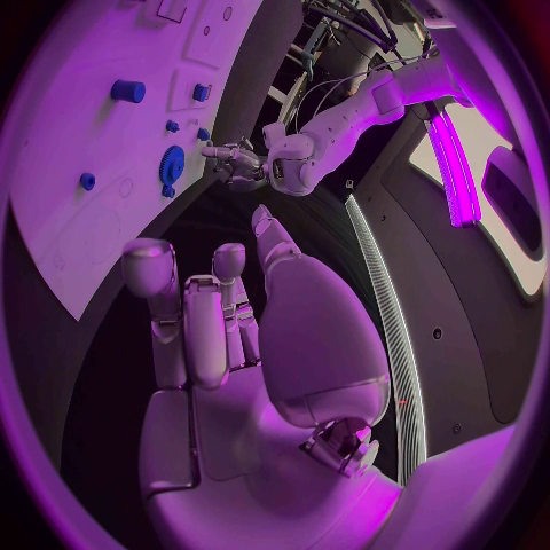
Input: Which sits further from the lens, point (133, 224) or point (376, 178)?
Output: Point (376, 178) is more distant.
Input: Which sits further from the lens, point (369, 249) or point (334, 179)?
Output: Point (334, 179) is more distant.
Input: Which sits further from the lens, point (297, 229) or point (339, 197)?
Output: Point (339, 197) is more distant.
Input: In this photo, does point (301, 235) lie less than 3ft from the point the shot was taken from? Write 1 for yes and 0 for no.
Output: 0
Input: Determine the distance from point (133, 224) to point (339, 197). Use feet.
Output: They're about 10ft apart.
